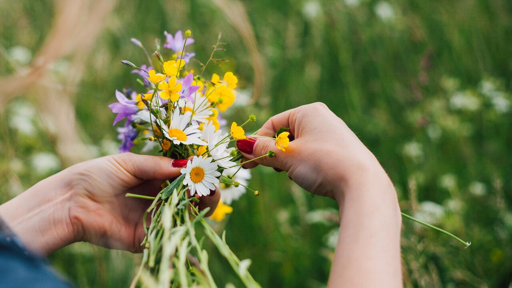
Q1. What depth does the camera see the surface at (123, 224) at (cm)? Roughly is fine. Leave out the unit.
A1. 62

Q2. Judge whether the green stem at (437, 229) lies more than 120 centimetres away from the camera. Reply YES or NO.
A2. NO.

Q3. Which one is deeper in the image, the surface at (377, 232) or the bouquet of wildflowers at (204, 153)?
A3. bouquet of wildflowers at (204, 153)

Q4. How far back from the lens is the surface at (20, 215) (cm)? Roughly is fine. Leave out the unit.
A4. 58

